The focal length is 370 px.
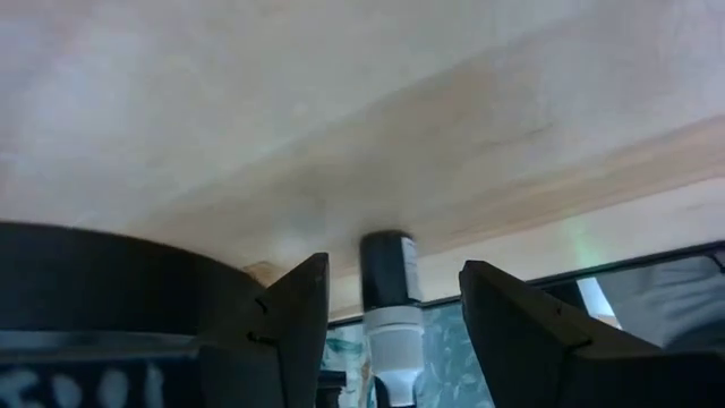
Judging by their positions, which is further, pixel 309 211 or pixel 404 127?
pixel 309 211

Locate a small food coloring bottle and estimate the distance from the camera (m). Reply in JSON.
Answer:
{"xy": [387, 283], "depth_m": 0.099}

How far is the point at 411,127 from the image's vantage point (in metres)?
0.07

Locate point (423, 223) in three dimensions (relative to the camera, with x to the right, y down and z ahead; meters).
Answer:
(0.017, 0.005, 0.108)

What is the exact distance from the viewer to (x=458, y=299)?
19.3cm

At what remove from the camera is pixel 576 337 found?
2.44 inches

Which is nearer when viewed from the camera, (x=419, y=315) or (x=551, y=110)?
(x=551, y=110)

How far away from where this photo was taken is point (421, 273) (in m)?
0.15

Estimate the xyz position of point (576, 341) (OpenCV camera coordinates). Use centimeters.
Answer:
(3.5, 2.2, 6.1)

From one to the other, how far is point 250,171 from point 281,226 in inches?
1.09

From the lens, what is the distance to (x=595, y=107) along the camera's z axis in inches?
2.69

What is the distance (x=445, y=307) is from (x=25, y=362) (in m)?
0.19

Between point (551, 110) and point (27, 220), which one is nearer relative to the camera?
point (551, 110)

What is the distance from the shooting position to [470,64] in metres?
0.06

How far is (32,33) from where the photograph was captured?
4.8 centimetres

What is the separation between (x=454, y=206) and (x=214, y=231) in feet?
0.22

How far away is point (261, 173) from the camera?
8.0cm

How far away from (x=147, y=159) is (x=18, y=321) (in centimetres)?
5.8
